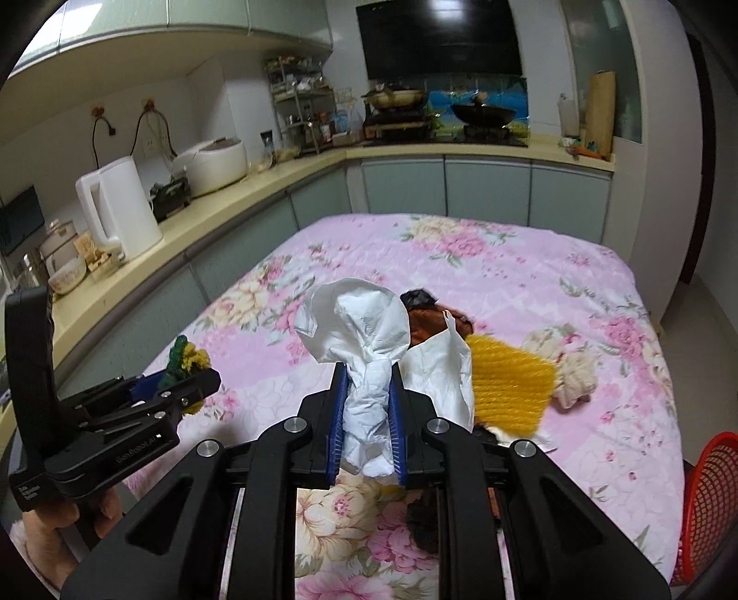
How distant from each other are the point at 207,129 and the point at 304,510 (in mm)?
1455

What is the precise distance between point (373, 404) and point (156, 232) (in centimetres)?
66.0

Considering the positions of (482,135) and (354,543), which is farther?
(482,135)

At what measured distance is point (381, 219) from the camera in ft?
1.822

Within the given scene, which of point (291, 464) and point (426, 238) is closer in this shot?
point (291, 464)

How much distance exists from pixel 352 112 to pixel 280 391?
66.82 inches

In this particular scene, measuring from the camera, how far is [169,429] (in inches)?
4.24

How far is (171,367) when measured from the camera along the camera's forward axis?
0.159m

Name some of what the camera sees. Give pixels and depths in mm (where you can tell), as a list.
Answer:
- wok [482, 113]: 943 mm
- cream crumpled wad [570, 365]: 192 mm
- rice cooker [215, 164]: 850 mm
- red mesh basket [711, 499]
- white kettle [118, 208]

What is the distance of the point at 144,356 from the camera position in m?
0.437

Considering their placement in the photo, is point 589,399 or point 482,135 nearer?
point 589,399

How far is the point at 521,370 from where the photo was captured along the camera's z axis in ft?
0.555

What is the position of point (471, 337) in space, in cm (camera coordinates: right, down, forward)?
(8.1, 2.6, 20.9)

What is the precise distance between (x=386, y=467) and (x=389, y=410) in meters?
0.022

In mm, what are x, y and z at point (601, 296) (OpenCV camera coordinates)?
(323, -10, 292)

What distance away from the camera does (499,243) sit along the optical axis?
0.431 m

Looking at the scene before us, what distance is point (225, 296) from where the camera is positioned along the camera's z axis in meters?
0.431

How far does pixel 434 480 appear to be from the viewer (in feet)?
0.206
